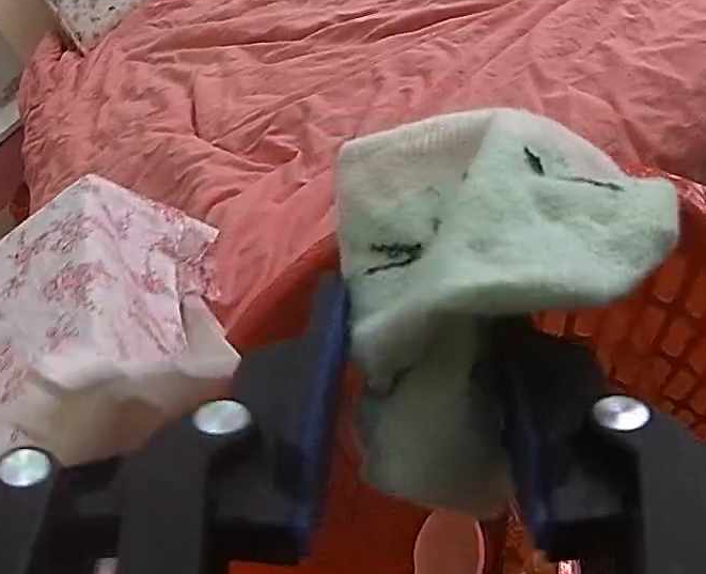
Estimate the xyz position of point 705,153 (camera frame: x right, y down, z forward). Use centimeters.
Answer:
(36.7, -12.6, 60.5)

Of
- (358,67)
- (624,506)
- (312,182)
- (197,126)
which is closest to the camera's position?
(624,506)

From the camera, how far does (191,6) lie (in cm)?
165.1

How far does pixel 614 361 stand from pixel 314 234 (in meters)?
0.427

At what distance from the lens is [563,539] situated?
2.91 inches

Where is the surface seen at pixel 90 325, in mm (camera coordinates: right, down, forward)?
(-156, 29, 372)

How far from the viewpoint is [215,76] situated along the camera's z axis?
4.021 ft

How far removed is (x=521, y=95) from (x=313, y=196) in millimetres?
275

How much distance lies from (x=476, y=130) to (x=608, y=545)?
76 mm

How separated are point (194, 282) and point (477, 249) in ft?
1.702

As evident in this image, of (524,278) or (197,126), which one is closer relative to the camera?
(524,278)

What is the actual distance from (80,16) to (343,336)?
6.729ft

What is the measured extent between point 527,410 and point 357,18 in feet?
3.641

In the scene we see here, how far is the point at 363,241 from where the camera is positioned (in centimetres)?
11.9

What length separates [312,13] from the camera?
1.231 metres

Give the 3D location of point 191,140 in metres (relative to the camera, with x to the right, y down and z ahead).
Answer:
(-0.264, -0.228, 1.026)

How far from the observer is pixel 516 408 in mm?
91

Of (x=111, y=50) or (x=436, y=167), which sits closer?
(x=436, y=167)

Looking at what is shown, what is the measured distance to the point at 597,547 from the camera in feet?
0.243

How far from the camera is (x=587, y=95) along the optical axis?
66.4 cm

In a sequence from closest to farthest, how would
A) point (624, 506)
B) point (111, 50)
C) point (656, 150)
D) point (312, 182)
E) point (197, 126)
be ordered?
point (624, 506), point (656, 150), point (312, 182), point (197, 126), point (111, 50)

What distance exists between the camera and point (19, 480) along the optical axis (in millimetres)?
75
